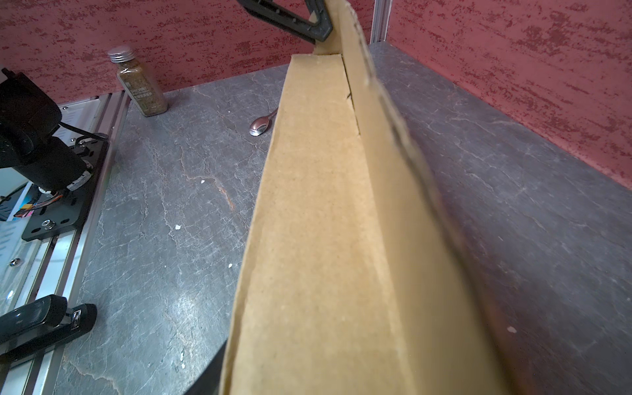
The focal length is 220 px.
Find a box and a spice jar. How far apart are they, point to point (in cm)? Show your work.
Box: at (358, 316), depth ≈ 6.5 cm
Spice jar: at (135, 76), depth ≈ 42.6 cm
Offset across the image ≈ 43.1 cm
Depth offset = 42.6 − 6.5 = 36.1 cm
Distance = √(offset across the image² + depth offset²) = √(43.1² + 36.1²) = 56.2 cm
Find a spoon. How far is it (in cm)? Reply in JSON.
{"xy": [260, 125], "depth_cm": 43.5}
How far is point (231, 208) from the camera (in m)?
0.323
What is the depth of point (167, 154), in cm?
40.6
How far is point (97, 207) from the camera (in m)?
0.339
